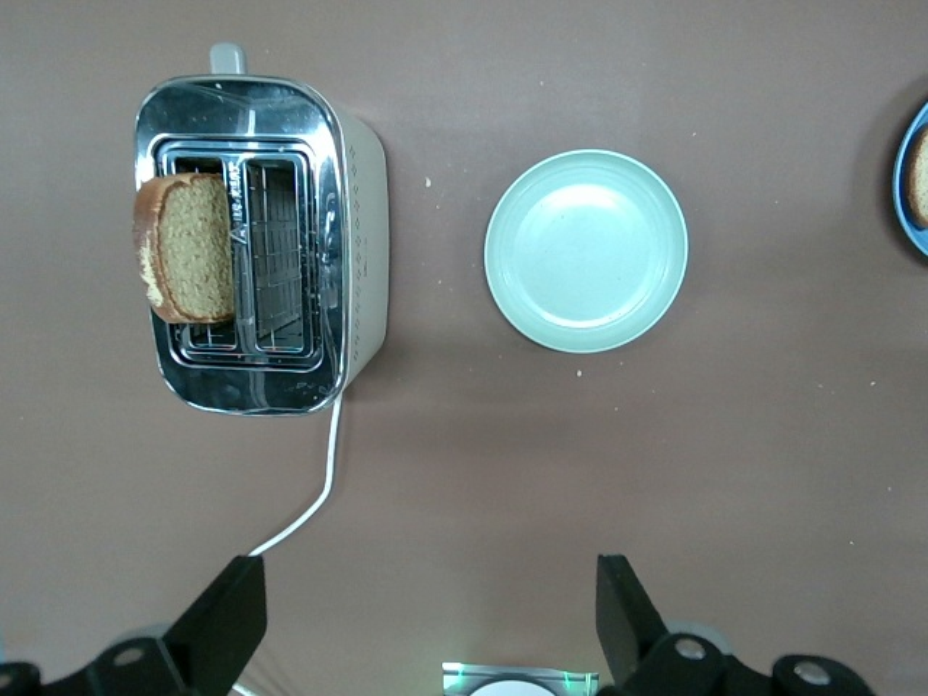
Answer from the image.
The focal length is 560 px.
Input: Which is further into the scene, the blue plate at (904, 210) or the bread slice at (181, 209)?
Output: the blue plate
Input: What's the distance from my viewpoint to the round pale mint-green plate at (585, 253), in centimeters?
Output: 56.9 centimeters
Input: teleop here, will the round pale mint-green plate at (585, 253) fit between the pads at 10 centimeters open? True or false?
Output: false
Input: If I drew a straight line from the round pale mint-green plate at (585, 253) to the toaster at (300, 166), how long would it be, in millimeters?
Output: 297 millimeters
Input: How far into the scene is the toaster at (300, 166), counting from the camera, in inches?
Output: 15.4 inches
